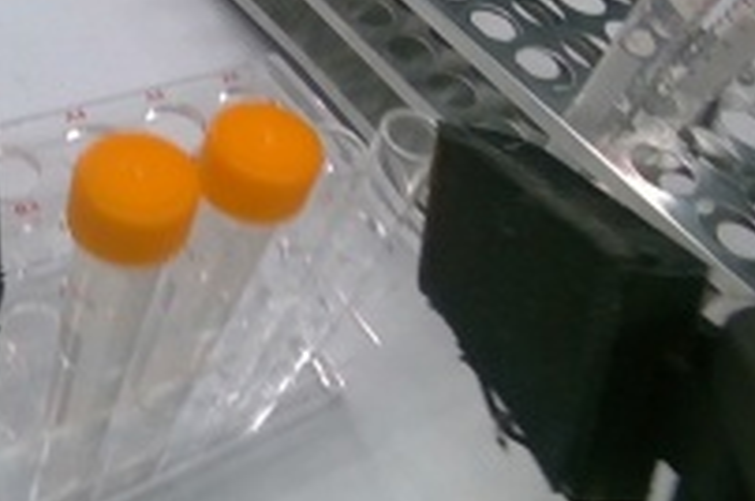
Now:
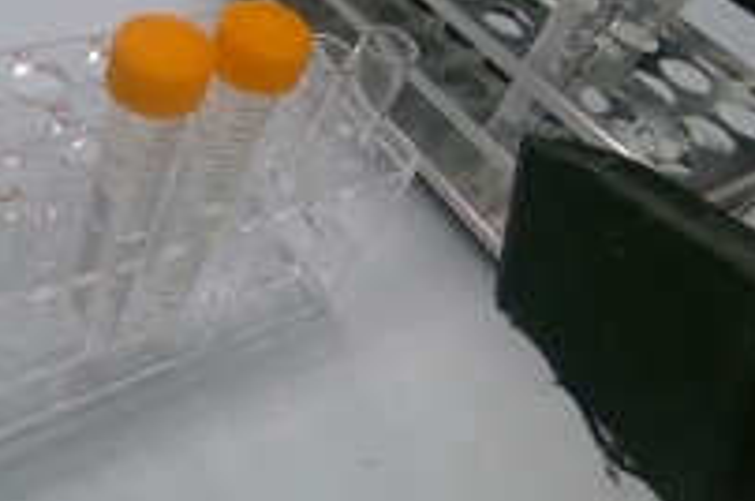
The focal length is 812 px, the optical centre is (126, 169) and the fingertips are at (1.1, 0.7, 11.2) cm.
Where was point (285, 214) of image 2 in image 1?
[296, 300]
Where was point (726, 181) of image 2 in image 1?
out of view
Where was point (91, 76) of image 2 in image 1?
[66, 165]
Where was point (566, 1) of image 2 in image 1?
[618, 47]
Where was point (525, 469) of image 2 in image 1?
out of view
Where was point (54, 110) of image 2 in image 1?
[21, 209]
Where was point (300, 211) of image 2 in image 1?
[313, 296]
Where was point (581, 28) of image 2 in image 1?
[636, 77]
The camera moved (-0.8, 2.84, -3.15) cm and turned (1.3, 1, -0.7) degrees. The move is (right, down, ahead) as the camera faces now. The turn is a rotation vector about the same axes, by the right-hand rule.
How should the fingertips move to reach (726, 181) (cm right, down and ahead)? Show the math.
In image 1: out of view, so can't triangulate
Depth by eye ≈ 24.8 cm
Right of the camera ≈ 18.5 cm
Down from the camera ≈ 0.4 cm
Offset = (right, down, depth) - fingertips = (18.5, 0.4, 24.8) - (1.1, 0.7, 11.2) = (17.4, -0.3, 13.6) cm
Between the fingers? no
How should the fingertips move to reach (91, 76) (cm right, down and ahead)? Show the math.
In image 1: (66, 165)
Lens distortion: small
Without the rotation = (66, 165) rotated by (-1.3, -1, 0.7) degrees = (52, 183)
Parallax in y = 183 - 76 = 107 px
Pixels from centre = 183 - 169 = 14 px
Depth = (focal length * move down - pixels from centre * move ahead) / parallax = (812 * 2.84 - 14 * (-3.15)) / 107 = (2306.08 - (-44.1)) / 107 = 2350.18 / 107 = 22.0 cm
Right of the camera = (x - centre x) * depth / focal length = (91 - 126) * 22.0 / 812 = -0.9 cm
Down from the camera = (y - centre y) * depth / focal length = (76 - 169) * 22.0 / 812 = -2.5 cm
Offset = (right, down, depth) - fingertips = (-0.9, -2.5, 22.0) - (1.1, 0.7, 11.2) = (-2.0, -3.2, 10.8) cm
Between the fingers? no
